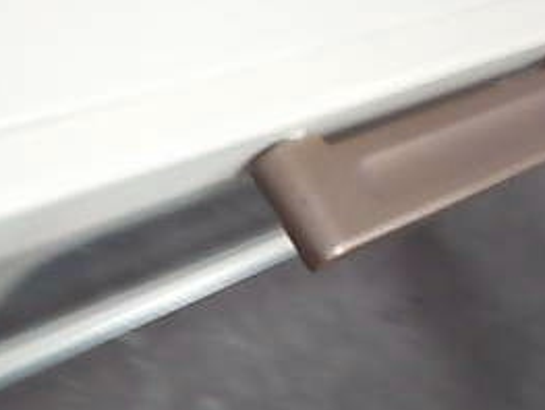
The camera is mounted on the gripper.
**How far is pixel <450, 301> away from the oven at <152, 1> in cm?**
35.8cm

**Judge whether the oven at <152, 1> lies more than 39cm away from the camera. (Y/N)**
N

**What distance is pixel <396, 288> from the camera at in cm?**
48.1cm

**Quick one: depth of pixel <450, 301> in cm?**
50.0cm

